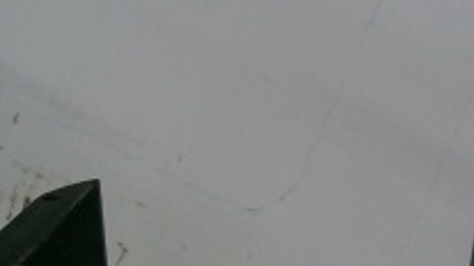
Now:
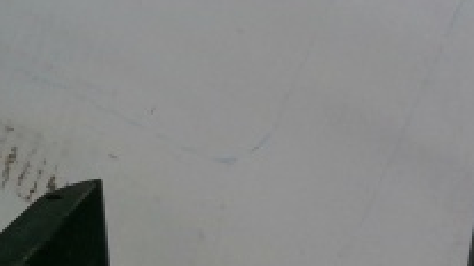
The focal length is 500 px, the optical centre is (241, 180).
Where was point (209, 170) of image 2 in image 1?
[236, 219]
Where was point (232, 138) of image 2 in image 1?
[258, 187]
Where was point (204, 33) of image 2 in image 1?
[231, 82]
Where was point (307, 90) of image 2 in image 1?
[334, 139]
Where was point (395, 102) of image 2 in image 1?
[423, 151]
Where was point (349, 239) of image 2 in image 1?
out of view
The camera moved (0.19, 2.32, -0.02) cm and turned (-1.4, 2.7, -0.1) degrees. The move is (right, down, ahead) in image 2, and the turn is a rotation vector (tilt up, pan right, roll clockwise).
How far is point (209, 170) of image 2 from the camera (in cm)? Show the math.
Same point in image 1: (236, 219)
Lens distortion: small
With the camera's turn undone = (236, 219) rotated by (1.4, -2.7, 0.1) degrees = (212, 207)
Shift in y = 207 - 170 = 37 px
Pixels from centre = 207 - 180 = 27 px
Depth = (focal length × move down - pixels from centre × move ahead) / shift = (500 × 2.32 - 27 × (-0.02)) / 37 = (1160 - (-0.54)) / 37 = 1160.54 / 37 = 31.4 cm
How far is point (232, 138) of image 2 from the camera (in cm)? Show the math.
Same point in image 1: (258, 187)
Lens distortion: small
With the camera's turn undone = (258, 187) rotated by (1.4, -2.7, 0.1) degrees = (234, 175)
Shift in y = 175 - 138 = 37 px
Pixels from centre = 175 - 180 = -5 px
Depth = (focal length × move down - pixels from centre × move ahead) / shift = (500 × 2.32 - (-5) × (-0.02)) / 37 = (1160 - 0.1) / 37 = 1159.9 / 37 = 31.3 cm
